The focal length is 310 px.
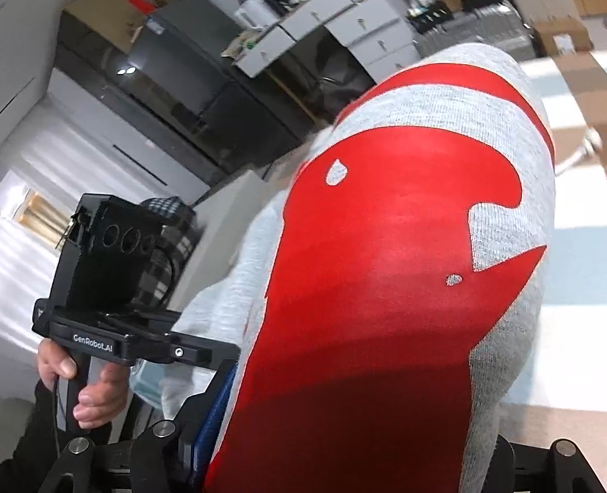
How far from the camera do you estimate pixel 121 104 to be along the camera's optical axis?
2.03 metres

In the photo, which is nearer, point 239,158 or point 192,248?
point 192,248

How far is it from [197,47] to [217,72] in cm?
21.0

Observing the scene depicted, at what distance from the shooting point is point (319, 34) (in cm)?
150.9

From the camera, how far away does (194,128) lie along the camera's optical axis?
6.960ft

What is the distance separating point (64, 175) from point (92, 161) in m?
0.30

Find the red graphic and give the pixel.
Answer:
(381, 299)

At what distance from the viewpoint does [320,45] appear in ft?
5.38

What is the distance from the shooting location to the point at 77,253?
16.5 cm

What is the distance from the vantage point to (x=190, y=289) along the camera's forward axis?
47.8cm

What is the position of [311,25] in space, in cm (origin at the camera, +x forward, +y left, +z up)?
(126.9, -1.8, 110.6)

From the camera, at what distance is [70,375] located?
161 mm

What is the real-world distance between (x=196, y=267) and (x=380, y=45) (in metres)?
1.39

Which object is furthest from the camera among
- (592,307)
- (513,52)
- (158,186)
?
(158,186)

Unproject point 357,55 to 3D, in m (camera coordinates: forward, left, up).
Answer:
(1.353, -0.251, 0.975)

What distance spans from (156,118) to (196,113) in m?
0.48

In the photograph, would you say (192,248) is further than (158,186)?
No

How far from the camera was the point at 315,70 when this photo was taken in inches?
69.87
